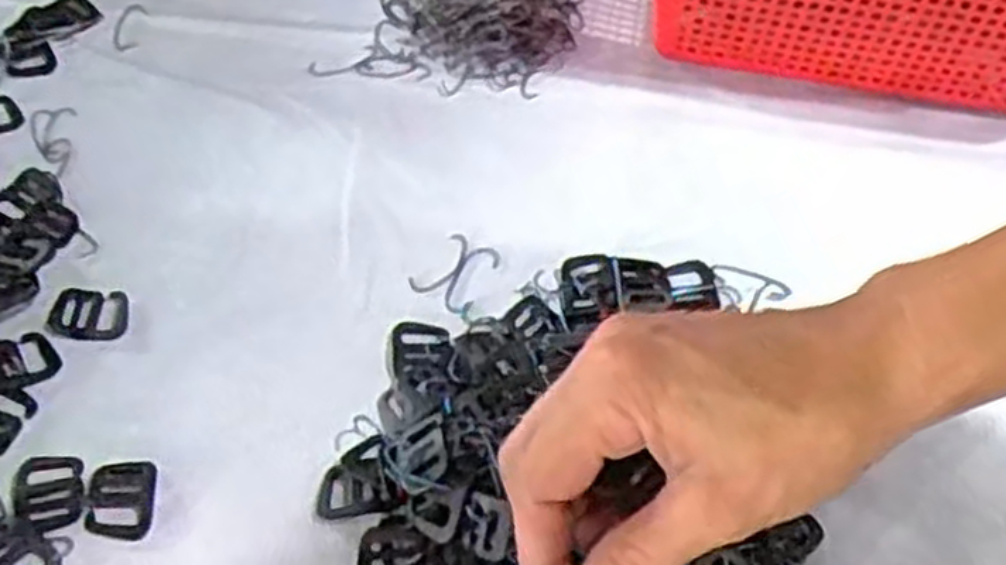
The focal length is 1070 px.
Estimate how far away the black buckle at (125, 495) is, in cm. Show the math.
Endpoints: (125, 462), (125, 541)
Real size ≈ 3.1 cm
Size in the image = 541 - 462 = 79 px
Depth = focal length * real size / size in the image = 1070 * 3.1 / 79 = 42.0 cm
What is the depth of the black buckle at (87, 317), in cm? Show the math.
Endpoints: (49, 312), (129, 318)
Real size ≈ 3.6 cm
Size in the image = sqrt((129 - 49)^2 + (318 - 312)^2) = 80 px
Depth = focal length * real size / size in the image = 1070 * 3.6 / 80 = 48.1 cm
